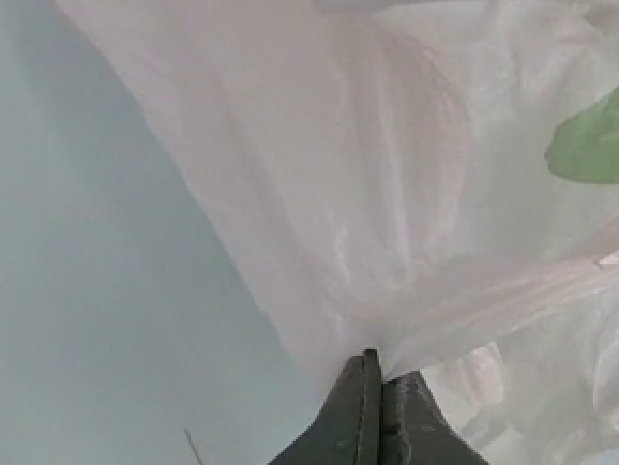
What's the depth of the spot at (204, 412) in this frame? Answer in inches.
12.2 in

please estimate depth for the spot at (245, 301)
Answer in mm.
310 mm

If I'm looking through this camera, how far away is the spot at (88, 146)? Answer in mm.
331 mm

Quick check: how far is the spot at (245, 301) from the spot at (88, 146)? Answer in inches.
3.4 in

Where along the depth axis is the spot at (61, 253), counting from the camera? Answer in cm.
32.9 cm

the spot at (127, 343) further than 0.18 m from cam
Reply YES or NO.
YES

